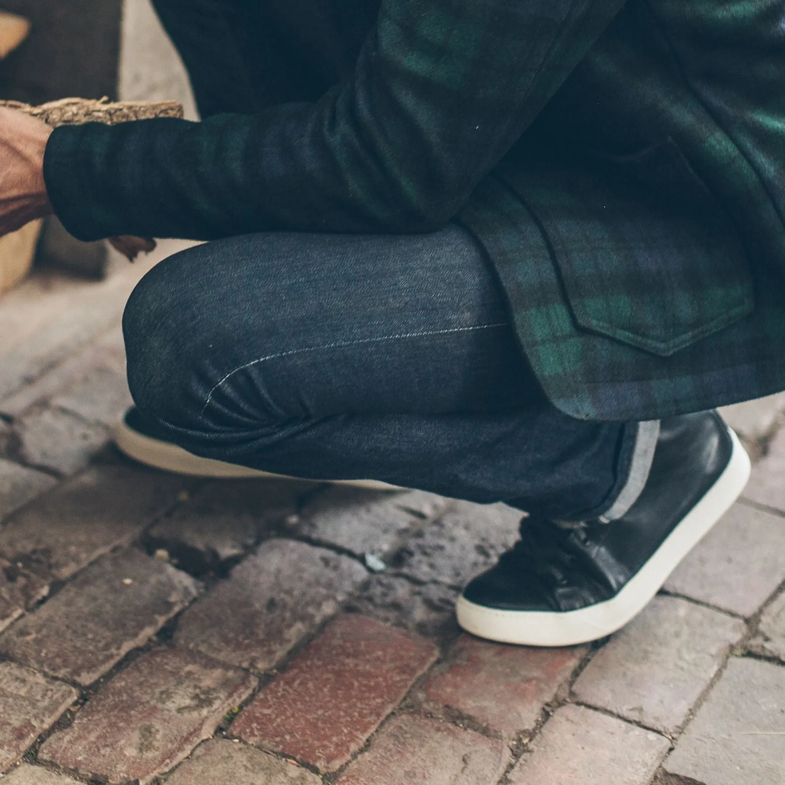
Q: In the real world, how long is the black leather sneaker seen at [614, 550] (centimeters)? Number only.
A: 28.0
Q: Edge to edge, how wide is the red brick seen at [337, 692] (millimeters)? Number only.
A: 90
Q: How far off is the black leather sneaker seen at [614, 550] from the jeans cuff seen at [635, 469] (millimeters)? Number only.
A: 75
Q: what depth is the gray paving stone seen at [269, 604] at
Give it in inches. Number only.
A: 54.0
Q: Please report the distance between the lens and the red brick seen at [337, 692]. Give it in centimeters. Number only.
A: 126.9
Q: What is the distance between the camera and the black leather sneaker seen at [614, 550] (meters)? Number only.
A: 1.332
